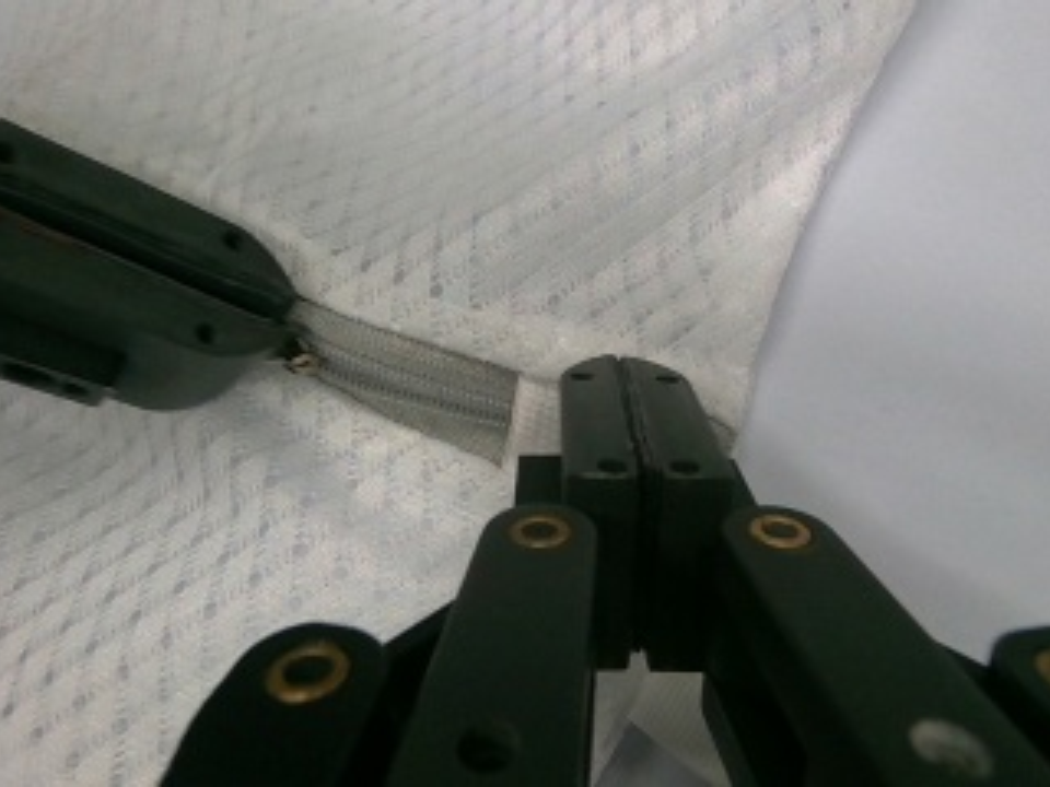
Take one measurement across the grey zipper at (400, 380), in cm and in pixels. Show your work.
Actual size ≈ 1.5 cm
Edge pixels: (387, 418), (416, 338)
Apparent size = √((416 - 387)² + (418 - 338)²) = 85 px
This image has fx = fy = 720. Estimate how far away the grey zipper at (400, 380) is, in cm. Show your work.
Depth = focal length · actual size / apparent size = 720 · 1.5 / 85 = 12.7 cm
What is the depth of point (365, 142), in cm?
14.4
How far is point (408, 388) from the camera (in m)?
0.124
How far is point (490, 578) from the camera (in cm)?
6.1
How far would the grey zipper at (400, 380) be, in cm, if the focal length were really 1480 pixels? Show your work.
Depth = focal length · actual size / apparent size = 1480 · 1.5 / 85 = 26.1 cm
